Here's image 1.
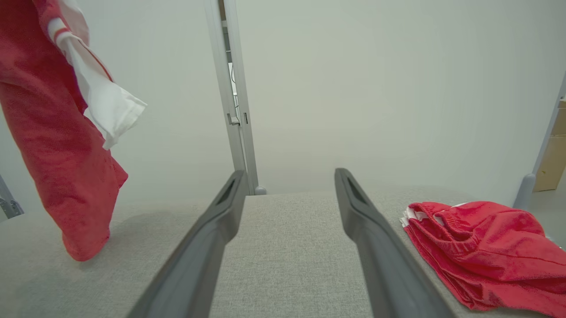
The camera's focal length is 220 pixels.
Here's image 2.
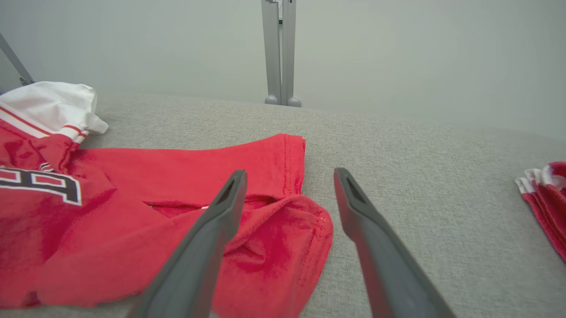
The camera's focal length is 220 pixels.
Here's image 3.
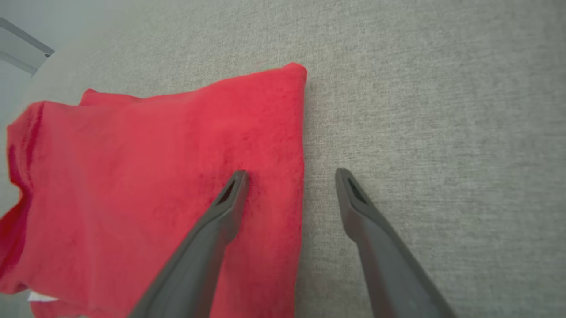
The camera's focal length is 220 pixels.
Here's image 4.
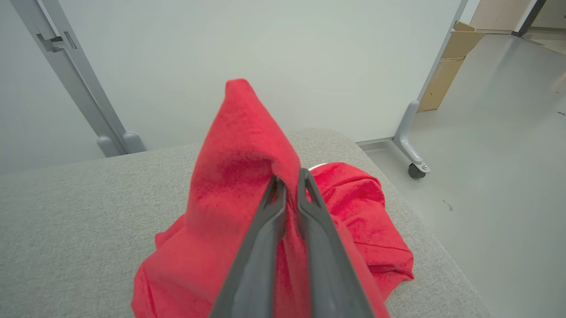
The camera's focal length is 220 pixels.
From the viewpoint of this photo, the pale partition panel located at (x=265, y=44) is 0.556m away.
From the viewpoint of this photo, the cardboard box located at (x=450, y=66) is 1.119m away.
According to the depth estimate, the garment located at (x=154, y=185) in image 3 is 0.120m from the camera.
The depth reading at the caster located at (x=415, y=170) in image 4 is 0.877m.
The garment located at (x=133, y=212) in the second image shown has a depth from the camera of 0.168m.
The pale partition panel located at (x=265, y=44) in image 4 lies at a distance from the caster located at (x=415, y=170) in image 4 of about 0.750m.
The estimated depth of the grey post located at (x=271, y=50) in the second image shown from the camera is 0.553m.
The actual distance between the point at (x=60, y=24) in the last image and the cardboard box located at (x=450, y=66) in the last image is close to 1.534m.
